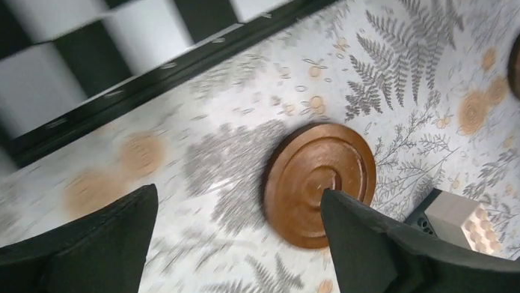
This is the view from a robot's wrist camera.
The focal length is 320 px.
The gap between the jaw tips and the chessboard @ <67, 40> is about 125 millimetres.
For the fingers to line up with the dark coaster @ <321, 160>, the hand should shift 65 millimetres right.
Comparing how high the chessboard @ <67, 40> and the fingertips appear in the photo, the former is higher.
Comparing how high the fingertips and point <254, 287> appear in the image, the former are higher.
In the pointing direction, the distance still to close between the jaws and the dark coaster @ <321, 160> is 85 millimetres.
